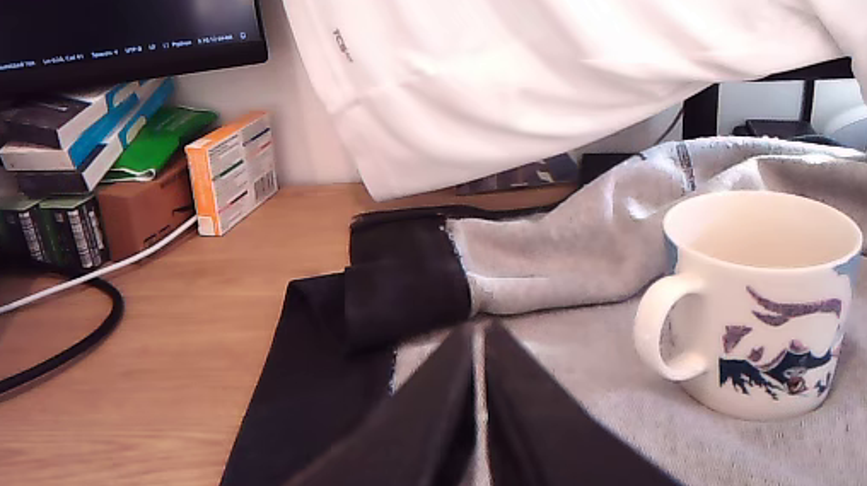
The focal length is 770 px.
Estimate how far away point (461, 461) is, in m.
0.111
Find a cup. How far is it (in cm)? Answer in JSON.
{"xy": [753, 300], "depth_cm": 35.0}
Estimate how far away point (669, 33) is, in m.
0.526
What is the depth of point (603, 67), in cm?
53.8
